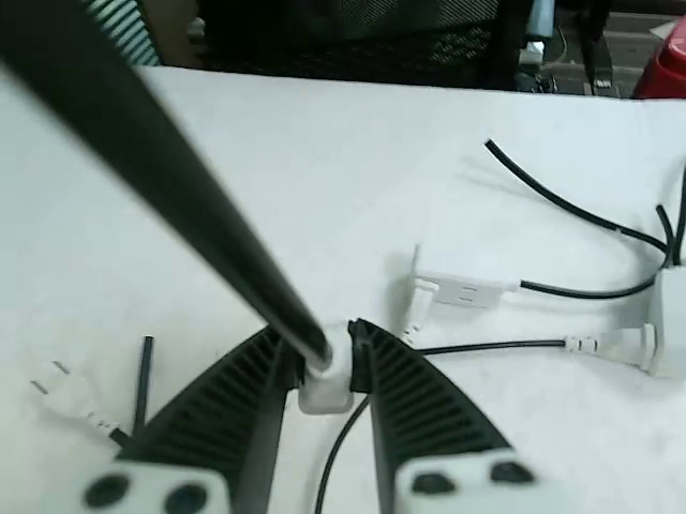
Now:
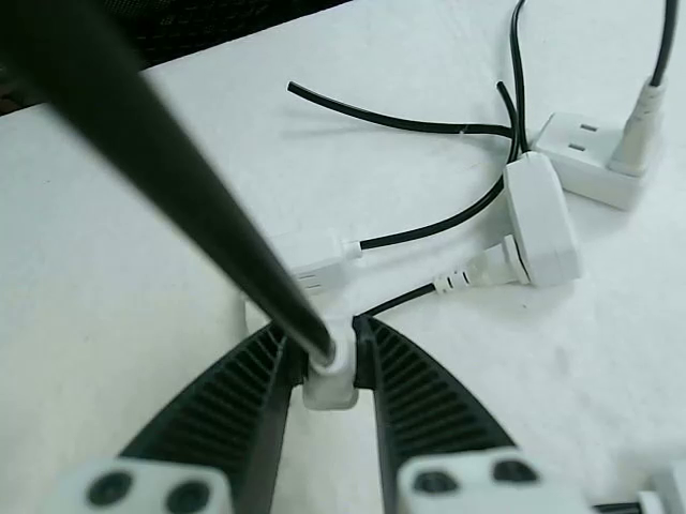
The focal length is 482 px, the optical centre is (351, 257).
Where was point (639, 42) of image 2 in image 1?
out of view
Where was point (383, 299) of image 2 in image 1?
[515, 336]
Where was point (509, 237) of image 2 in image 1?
[650, 325]
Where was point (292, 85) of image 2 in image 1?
[490, 142]
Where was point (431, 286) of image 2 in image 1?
[561, 342]
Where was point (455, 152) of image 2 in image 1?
[607, 244]
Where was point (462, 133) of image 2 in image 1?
[618, 232]
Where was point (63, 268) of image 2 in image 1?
[249, 209]
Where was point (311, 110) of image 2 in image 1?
[491, 166]
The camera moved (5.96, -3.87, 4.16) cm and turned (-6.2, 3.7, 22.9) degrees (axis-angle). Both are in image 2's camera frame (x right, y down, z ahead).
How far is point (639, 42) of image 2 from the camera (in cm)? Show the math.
In image 1: out of view, so can't triangulate
Depth: about 25.8 cm
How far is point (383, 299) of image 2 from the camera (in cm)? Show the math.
In image 1: (515, 336)
Lens distortion: small
Without the rotation = (515, 336) rotated by (6.2, -3.7, -22.9) degrees = (488, 222)
Parallax in x = 488 - 383 = 105 px
Pixels from centre = 488 - 351 = 137 px
Depth = (focal length * move right - pixels from centre * move ahead) / parallax = (482 * 5.96 - 137 * 4.16) / 105 = (2872.72 - 569.92) / 105 = 2302.8 / 105 = 21.9 cm
